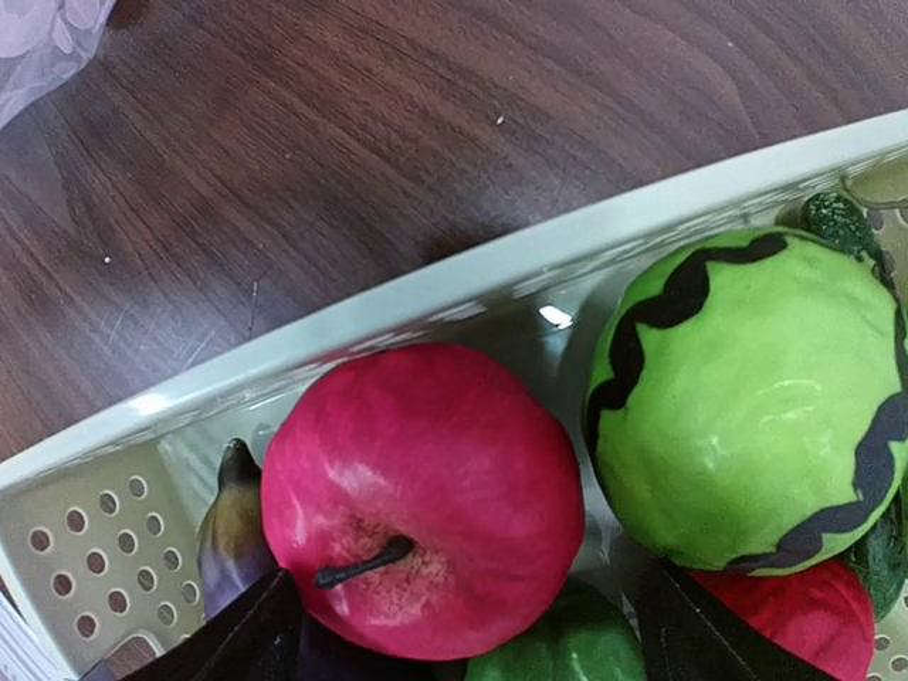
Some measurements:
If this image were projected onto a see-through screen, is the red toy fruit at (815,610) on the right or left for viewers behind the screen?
Left.
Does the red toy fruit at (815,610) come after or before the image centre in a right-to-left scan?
Before.
